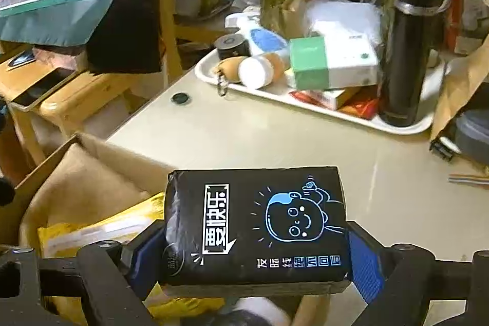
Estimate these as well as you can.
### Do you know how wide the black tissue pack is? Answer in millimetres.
61 mm

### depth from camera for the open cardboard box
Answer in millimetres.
310 mm

